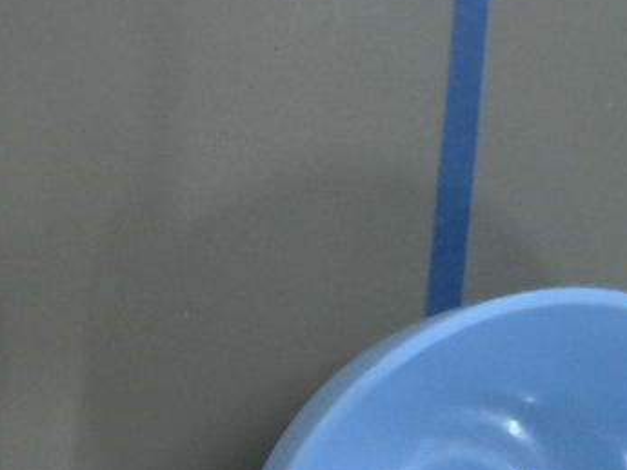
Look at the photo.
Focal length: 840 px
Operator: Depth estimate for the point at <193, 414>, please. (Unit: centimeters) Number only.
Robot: 20.5
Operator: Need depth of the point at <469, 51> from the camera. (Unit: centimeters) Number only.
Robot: 22.8
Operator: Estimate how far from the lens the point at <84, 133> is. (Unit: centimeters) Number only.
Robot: 19.6
